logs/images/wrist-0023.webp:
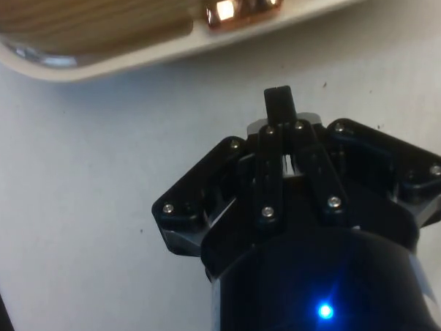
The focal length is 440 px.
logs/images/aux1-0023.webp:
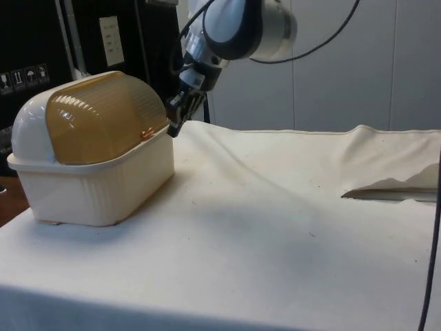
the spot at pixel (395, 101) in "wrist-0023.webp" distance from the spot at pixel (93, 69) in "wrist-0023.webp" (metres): 0.249
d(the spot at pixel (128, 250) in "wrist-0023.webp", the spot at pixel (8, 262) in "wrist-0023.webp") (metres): 0.136
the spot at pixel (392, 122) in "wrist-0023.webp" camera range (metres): 0.386
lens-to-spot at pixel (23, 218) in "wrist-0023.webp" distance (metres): 0.464
